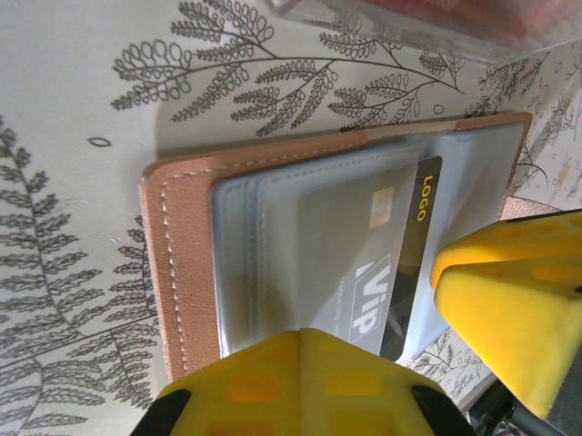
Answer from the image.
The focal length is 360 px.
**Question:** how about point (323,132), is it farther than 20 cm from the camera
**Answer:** No.

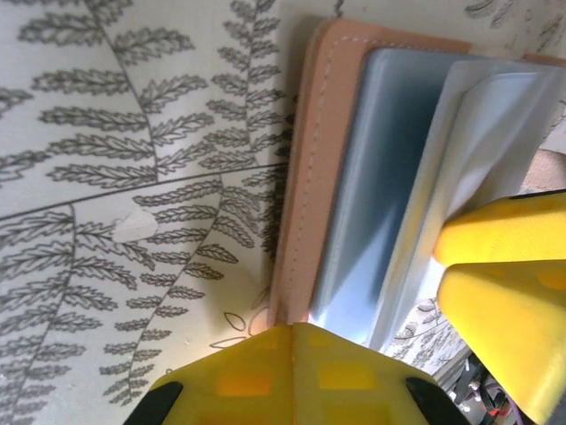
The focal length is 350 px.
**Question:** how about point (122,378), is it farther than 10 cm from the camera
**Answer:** No.

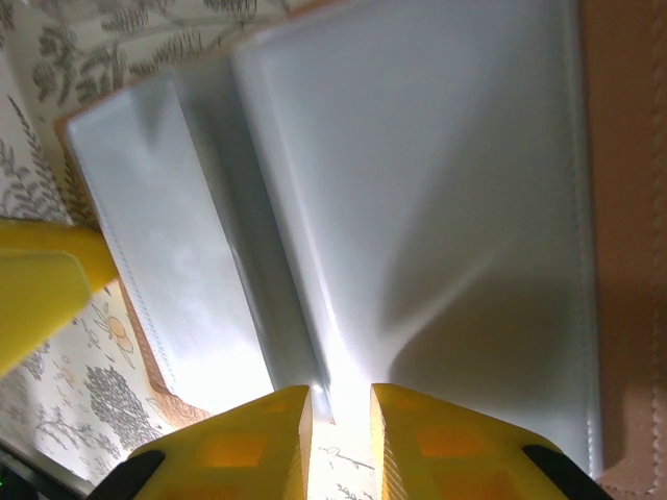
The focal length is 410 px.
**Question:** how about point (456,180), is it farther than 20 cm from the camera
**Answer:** No.

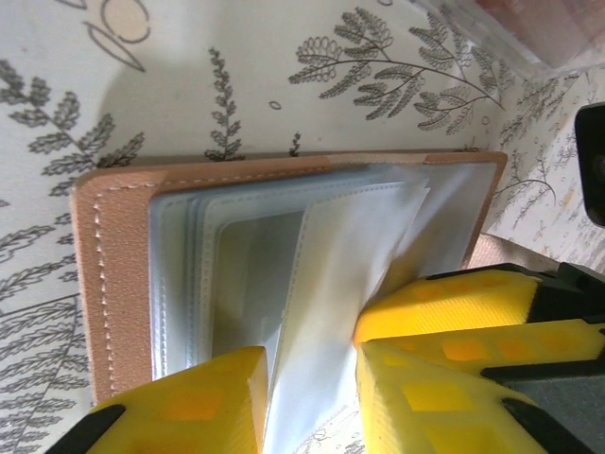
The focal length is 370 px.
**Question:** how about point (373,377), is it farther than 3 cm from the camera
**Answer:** Yes.

